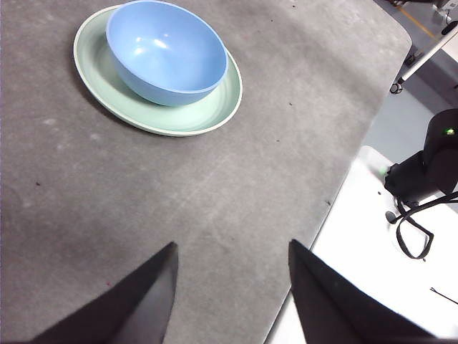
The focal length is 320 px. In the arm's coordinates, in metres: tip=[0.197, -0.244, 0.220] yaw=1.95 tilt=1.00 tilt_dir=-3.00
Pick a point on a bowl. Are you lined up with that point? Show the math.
Bowl: pixel (166, 50)
Spot straight below the gripper: (156, 332)
Offset right in the picture ≈ -0.033 m (measured in the arm's xy plane; from this camera angle, the point appears right of the landing spot)
Offset up in the picture ≈ 0.325 m
Picture right, in the arm's axes = (cos(yaw), sin(yaw)) = (cos(1.95), sin(1.95)) = (-0.370, 0.929)
Picture up, in the arm's axes = (-sin(yaw), cos(yaw)) = (-0.929, -0.370)
Move = offset right * picture right + offset up * picture up = -0.033 * (-0.370, 0.929) + 0.325 * (-0.929, -0.370) = (-0.290, -0.151) m
Target = tip + move = (0.197, -0.244) + (-0.290, -0.151) = (-0.093, -0.395) m
Length of the move = sqrt((-0.290)^2 + (-0.151)^2) = 0.327 m
Lined up (within 0.02 m)? 0.327 >= 0.02, so no
